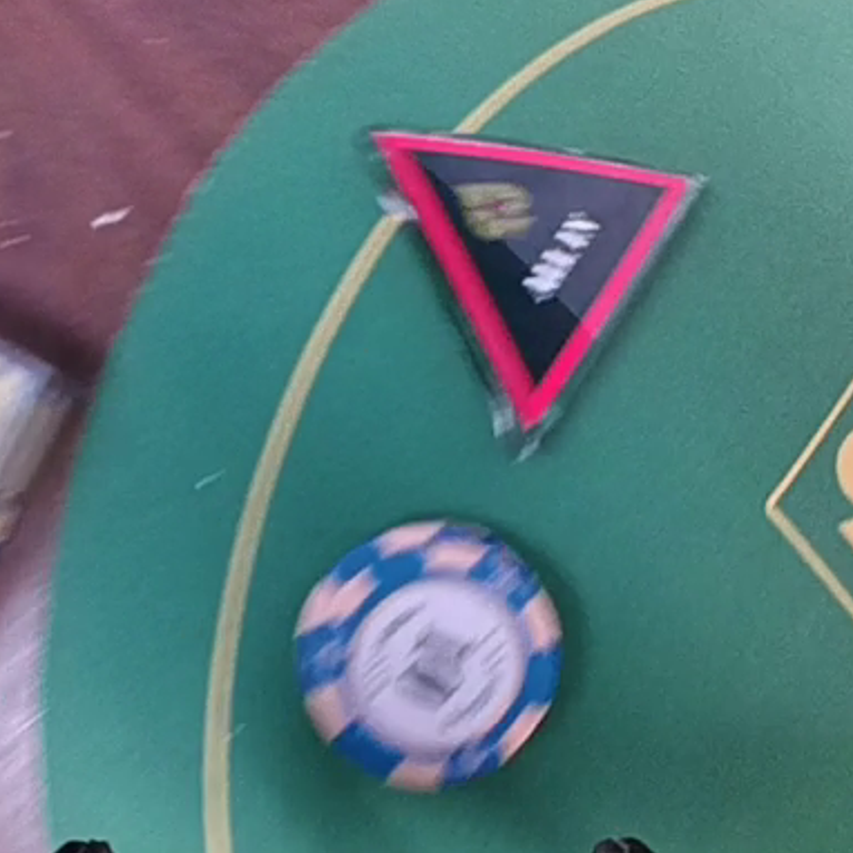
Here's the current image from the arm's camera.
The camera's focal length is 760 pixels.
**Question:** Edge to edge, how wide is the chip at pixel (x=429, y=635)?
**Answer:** 43 mm.

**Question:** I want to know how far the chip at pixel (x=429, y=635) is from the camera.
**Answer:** 119 mm.

